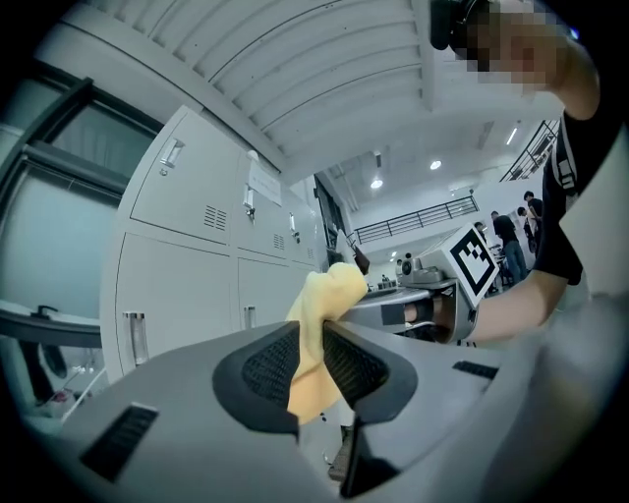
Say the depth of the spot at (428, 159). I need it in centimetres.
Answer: The depth is 434.8 centimetres.
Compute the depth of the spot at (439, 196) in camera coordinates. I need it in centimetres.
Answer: About 519.8 centimetres.
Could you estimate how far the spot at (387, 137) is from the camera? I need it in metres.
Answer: Depth: 1.253 metres.
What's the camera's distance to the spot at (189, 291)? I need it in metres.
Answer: I'd say 0.268 metres.
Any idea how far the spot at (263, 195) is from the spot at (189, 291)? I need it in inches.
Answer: Approximately 18.7 inches.
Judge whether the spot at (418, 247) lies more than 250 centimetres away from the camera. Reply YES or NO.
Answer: YES
